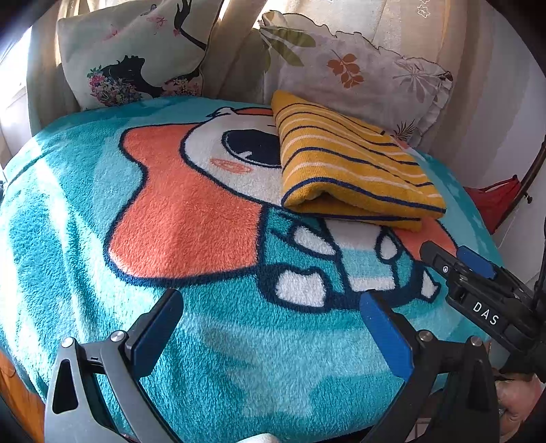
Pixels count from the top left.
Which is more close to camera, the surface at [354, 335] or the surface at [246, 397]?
surface at [246, 397]
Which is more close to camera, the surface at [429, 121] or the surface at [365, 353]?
surface at [365, 353]
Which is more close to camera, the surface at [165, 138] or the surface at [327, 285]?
surface at [327, 285]
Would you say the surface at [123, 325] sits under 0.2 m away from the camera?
Yes
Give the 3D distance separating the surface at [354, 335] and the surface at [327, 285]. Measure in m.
0.046
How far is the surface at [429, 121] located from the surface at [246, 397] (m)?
0.657
